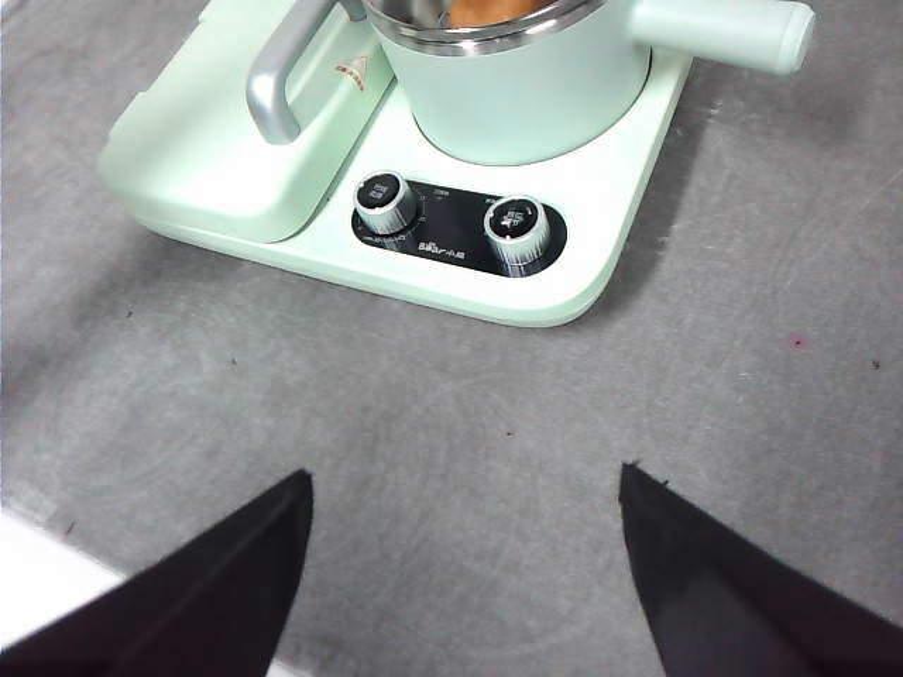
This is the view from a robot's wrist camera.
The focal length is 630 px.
Which direction, up or down in its own view, must the hand go to point right at the pot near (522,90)? Tell me briefly.
Needs to go up.
What lateral offset separates the pot from the gripper's fingertips? [centimetres] Answer in a sentence.
I'd say 3.0 centimetres right.
At what distance from the camera does the pot appear? [centimetres] Answer in a sentence.
It's about 32.8 centimetres away.
